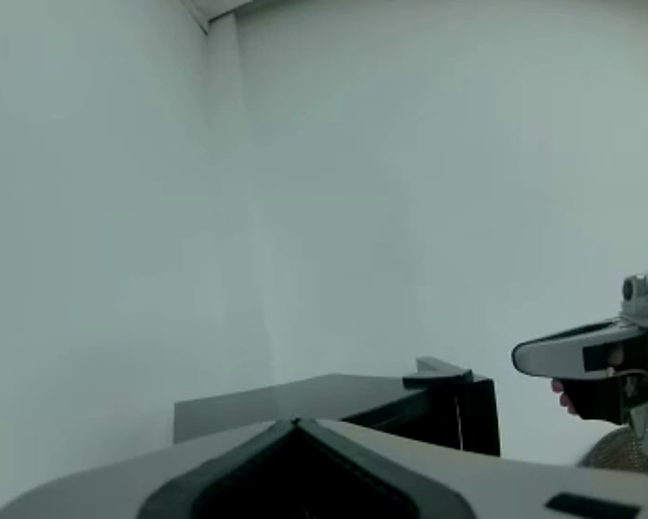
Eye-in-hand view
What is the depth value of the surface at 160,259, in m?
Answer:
~0.605 meters
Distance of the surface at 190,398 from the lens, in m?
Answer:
~0.582 meters
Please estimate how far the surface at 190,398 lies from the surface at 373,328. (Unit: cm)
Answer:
~52.9 centimeters
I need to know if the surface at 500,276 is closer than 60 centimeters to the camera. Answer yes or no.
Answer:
No
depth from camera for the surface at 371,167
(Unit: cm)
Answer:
~91.2 centimeters
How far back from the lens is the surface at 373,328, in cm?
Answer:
~80.5 centimeters
